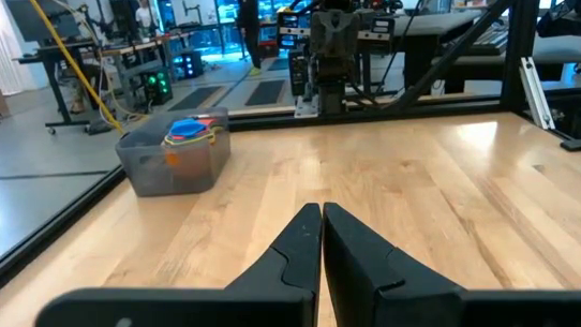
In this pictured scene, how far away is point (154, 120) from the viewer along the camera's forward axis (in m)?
0.61

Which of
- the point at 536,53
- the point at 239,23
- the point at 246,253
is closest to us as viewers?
the point at 246,253

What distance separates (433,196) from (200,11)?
16.656ft

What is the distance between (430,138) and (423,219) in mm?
259

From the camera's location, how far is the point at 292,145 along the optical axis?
0.66 m

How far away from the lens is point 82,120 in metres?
4.01

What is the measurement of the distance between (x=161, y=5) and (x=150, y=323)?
5544 mm

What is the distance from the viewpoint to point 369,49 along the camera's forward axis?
22.17 inches

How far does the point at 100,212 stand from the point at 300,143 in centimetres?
35.4

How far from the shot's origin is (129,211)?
0.49m

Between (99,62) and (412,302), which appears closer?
(412,302)

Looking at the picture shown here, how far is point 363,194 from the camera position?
0.46 m

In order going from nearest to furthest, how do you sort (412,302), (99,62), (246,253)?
(412,302)
(246,253)
(99,62)

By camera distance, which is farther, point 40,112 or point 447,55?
point 40,112

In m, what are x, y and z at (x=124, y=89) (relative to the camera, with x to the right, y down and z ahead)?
(-1.961, -0.874, 4.078)

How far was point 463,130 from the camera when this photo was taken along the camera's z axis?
0.63 meters

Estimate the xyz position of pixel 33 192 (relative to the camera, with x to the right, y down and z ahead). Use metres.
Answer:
(-1.971, 0.222, 2.624)

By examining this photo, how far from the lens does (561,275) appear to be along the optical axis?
0.30 meters

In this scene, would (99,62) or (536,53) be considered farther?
(99,62)

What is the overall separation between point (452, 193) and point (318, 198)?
169mm

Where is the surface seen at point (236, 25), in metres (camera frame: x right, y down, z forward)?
(-0.744, -1.892, 4.743)

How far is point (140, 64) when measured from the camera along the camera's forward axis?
433.8 cm

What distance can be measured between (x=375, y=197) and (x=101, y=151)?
3439mm
